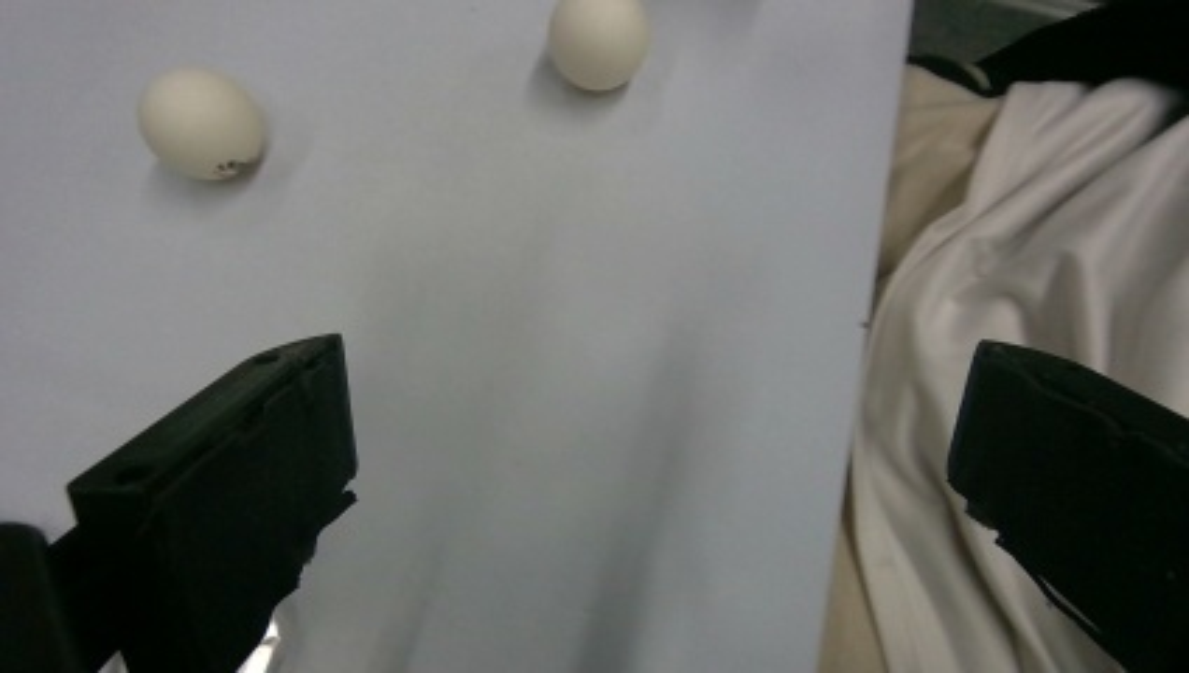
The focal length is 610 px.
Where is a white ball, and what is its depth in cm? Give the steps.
Pixel: (200, 116)
Edges: (201, 71), (201, 178)
Size in pixels = 178 - 71 = 107 px
Actual size ≈ 3.8 cm
Distance = focal length · actual size / size in pixels = 610 · 3.8 / 107 = 21.7 cm
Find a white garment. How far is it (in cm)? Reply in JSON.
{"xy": [1047, 270], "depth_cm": 24.7}
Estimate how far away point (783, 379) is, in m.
0.220
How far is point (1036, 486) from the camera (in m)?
0.076
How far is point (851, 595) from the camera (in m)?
0.242
